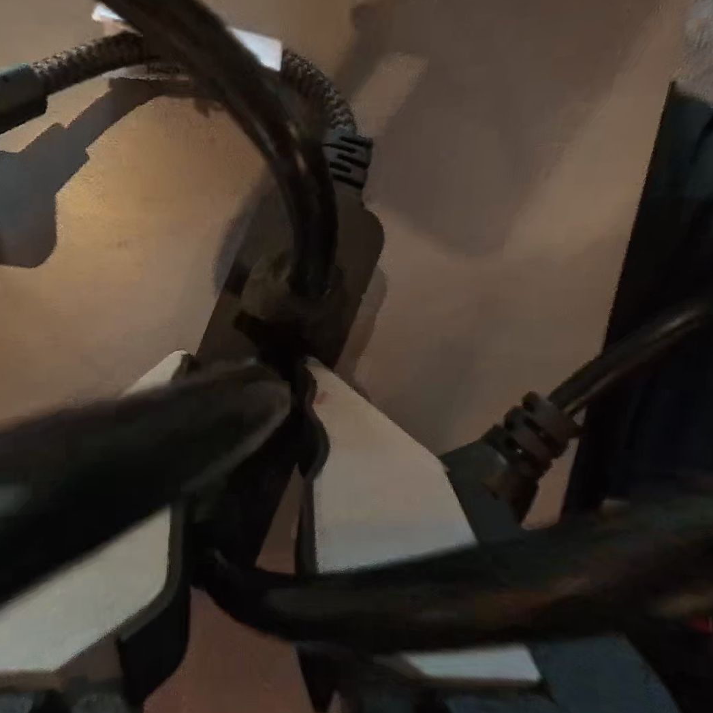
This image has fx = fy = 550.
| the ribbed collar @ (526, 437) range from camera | 150 mm. |
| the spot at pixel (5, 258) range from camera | 161 mm. |
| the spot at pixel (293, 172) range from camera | 92 mm. |
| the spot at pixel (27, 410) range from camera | 158 mm. |
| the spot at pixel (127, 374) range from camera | 168 mm. |
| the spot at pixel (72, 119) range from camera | 170 mm. |
